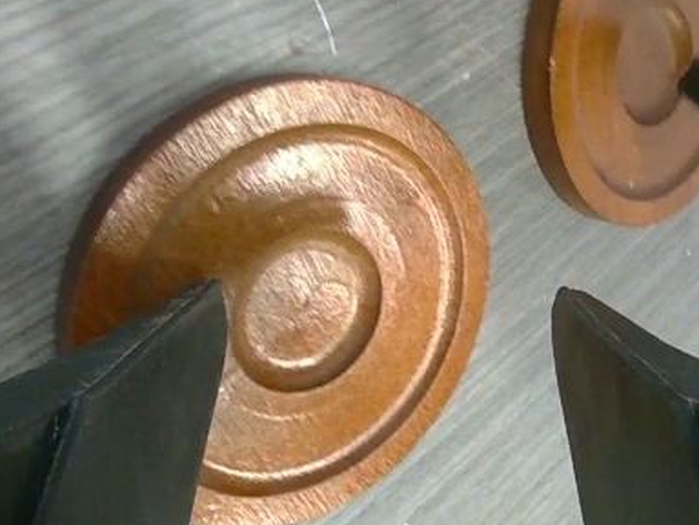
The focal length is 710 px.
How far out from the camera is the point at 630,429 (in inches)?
3.87

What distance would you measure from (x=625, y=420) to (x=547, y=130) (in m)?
0.120

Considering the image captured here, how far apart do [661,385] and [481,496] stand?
6.38 inches

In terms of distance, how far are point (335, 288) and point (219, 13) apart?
0.068 m

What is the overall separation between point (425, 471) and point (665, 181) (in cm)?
12.7

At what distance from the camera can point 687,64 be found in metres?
0.231

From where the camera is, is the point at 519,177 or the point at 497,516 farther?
the point at 497,516

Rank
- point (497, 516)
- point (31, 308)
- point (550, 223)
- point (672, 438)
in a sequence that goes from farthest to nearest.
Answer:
point (497, 516), point (550, 223), point (31, 308), point (672, 438)

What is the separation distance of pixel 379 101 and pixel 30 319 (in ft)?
0.286

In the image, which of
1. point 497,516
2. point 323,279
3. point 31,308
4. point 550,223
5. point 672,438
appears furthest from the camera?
point 497,516

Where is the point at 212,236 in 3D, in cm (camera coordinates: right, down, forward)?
(-2.9, -0.6, 15.2)

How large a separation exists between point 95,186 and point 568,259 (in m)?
0.152

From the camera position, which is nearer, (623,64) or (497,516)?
(623,64)

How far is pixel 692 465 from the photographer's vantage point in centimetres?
7.8

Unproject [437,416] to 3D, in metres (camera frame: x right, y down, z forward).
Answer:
(0.025, 0.043, 0.203)

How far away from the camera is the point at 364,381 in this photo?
184mm

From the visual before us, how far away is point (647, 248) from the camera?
257 millimetres

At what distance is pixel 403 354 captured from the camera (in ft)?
0.620

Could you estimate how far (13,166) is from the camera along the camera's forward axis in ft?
0.447

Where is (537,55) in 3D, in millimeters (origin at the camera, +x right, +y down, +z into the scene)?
(53, -58, 194)

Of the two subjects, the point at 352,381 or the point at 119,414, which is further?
the point at 352,381

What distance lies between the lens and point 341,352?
17.9cm

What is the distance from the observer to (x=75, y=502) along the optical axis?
84 mm
